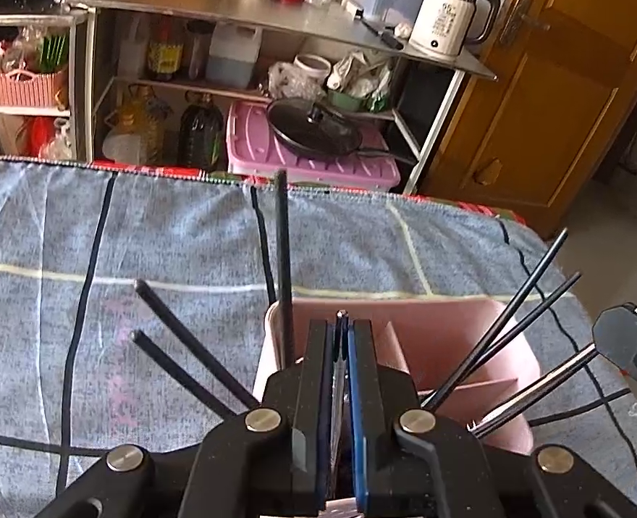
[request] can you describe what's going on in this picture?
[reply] a black gripper is reaching over a pink divided holder with several dark sticks or handles poking out of it, sitting on a blue-grey cloth with lines across it. behind it there's a metal shelf crowded with bottles, containers and a pan, and a brown wooden door is off to the right.
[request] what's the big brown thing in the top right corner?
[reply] it's a wooden door.
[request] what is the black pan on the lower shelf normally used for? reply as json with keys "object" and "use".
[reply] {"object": "black pan", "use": "cooking or frying food"}
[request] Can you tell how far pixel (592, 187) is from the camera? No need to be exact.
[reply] 266 cm
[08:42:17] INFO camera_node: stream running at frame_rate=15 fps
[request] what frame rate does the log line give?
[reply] the log gives a frame rate of 15 fps.
